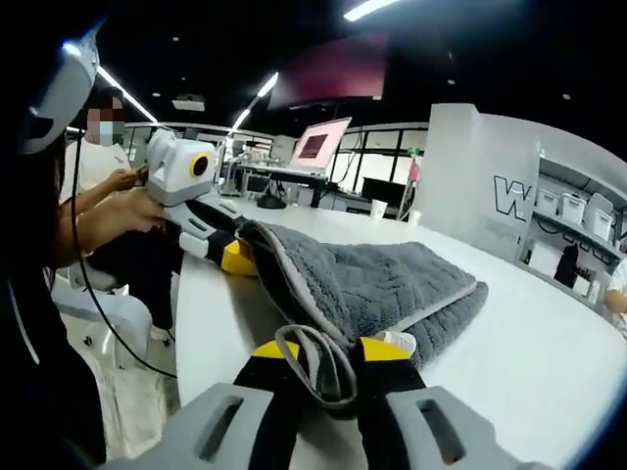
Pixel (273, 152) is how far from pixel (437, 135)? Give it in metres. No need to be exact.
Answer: roughly 4.35 m
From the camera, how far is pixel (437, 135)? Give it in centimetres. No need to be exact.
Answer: roughly 234 cm
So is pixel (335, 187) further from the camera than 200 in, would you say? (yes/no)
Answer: no
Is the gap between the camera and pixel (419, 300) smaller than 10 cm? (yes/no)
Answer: no
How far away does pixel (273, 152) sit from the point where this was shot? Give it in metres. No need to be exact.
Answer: roughly 5.28 m
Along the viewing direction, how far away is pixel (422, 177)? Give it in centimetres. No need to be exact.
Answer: roughly 260 cm
